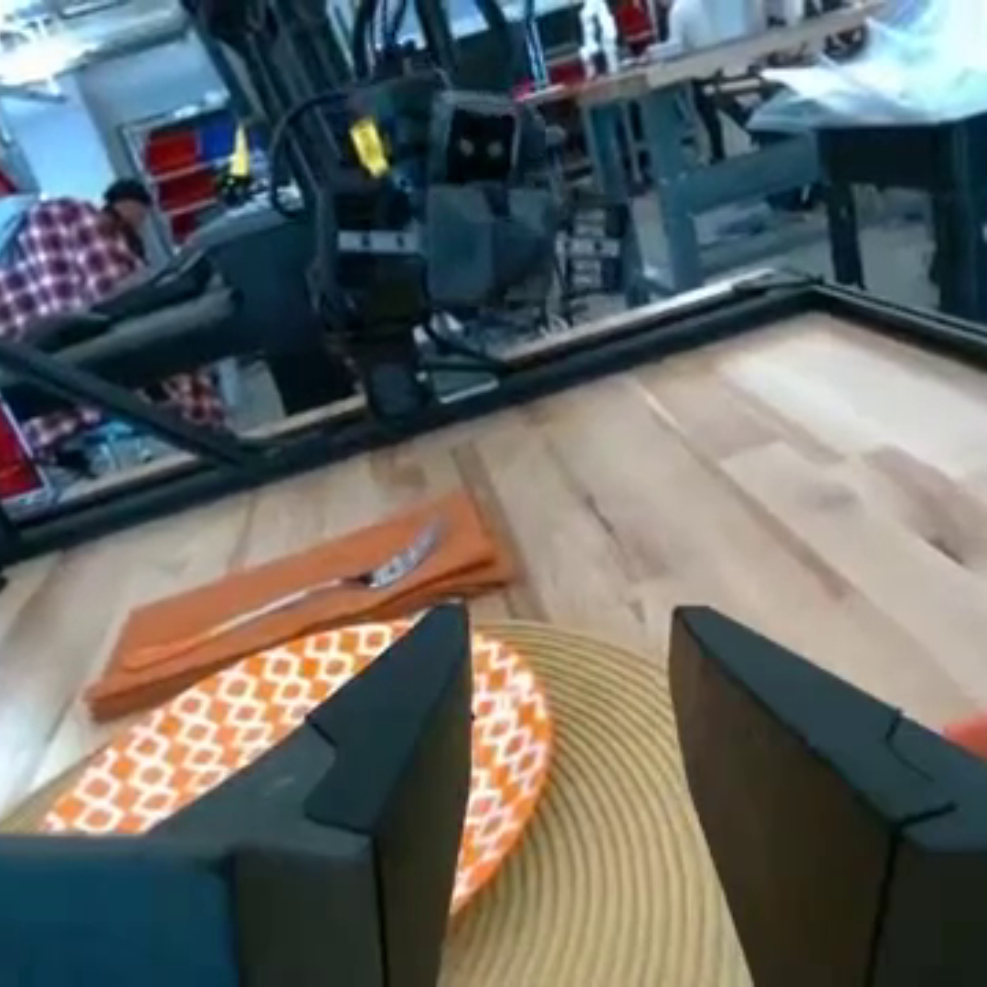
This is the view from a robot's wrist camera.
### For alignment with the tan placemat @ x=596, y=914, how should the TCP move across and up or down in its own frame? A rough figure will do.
right 2 centimetres; down 16 centimetres

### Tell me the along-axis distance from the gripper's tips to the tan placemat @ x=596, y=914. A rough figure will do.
12 centimetres

